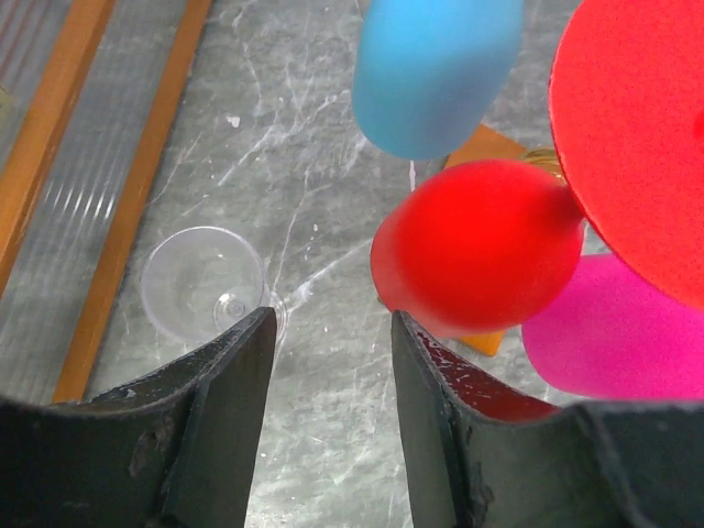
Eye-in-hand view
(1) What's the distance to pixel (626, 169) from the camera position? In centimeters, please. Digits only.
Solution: 7.5
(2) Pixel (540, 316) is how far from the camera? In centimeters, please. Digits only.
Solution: 23.2
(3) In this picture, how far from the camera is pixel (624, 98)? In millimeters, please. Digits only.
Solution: 78
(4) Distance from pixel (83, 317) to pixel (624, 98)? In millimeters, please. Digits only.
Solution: 396
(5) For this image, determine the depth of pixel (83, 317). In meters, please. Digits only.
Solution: 0.356
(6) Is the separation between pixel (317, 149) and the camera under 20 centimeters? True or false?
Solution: False.
